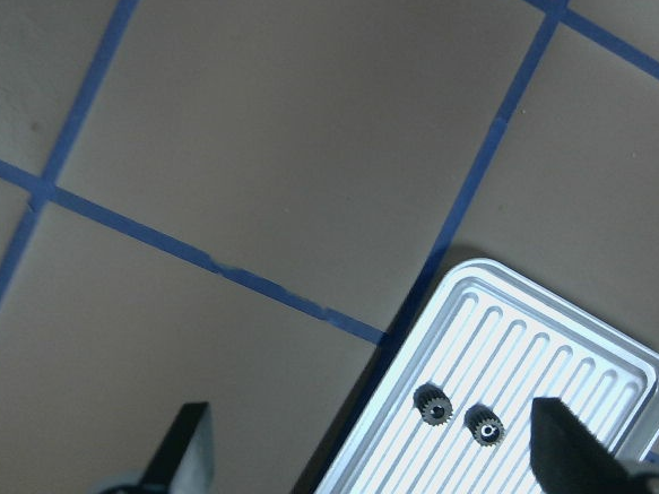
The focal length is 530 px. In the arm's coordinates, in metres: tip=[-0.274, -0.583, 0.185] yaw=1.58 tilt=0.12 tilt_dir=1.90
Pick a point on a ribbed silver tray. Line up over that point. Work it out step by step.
Ribbed silver tray: at (496, 340)
Spot straight below the gripper: (316, 292)
Gap right in the image: about 0.122 m
Gap up in the image: about -0.038 m
Image right, in the arm's axes = (cos(yaw), sin(yaw)) = (cos(1.58), sin(1.58)) = (-0.009, 1.000)
Image up, in the arm's axes = (-sin(yaw), cos(yaw)) = (-1.000, -0.009)
Move = gap right * image right + gap up * image up = 0.122 * (-0.009, 1.000) + (-0.038) * (-1.000, -0.009) = (0.037, 0.122) m
New position = tip + move = (-0.274, -0.583) + (0.037, 0.122) = (-0.237, -0.461) m
Distance to move = sqrt(0.037^2 + 0.122^2) = 0.127 m
Lined up before moving (within 0.02 m)? 0.127 >= 0.02, so no
